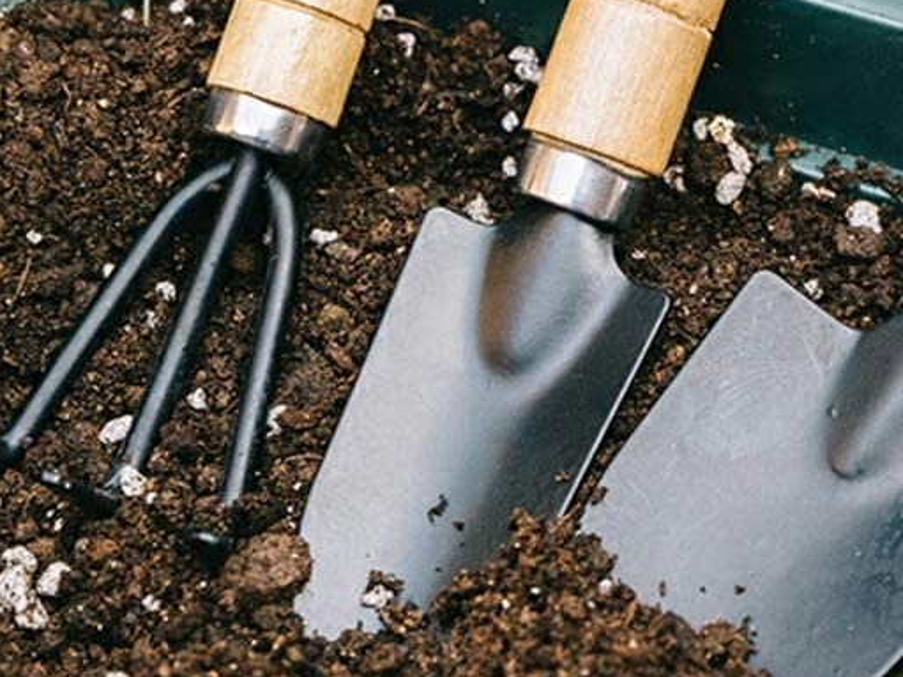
<question>Give an estimate of the overall length of the silver ferrule at (580,184). A rough figure will do.</question>
<answer>Approximately 0.02 m.</answer>
<question>how far away is the black metal blade at (817,486) from the camera in this shot
A rough figure will do.</question>
<answer>Approximately 0.45 m.</answer>
